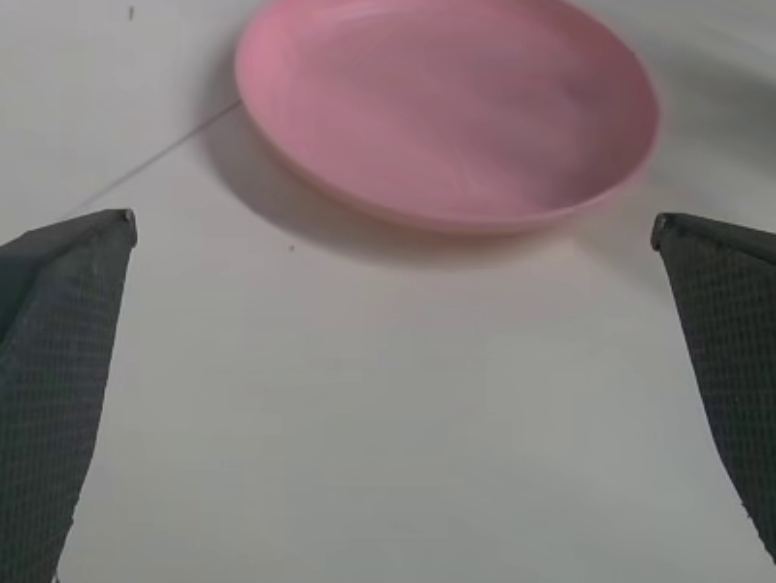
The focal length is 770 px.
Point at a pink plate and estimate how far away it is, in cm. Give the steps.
Position in the image: (446, 92)
Edges: (235, 58), (655, 142)
Apparent span = sqrt((655 - 235)**2 + (142 - 58)**2) = 428 px
Physical span ~ 18.6 cm
Depth = focal length * physical span / apparent span = 770 * 18.6 / 428 = 33.5 cm
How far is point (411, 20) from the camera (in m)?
0.409
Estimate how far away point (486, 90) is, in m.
0.372
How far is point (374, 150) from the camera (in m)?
0.335
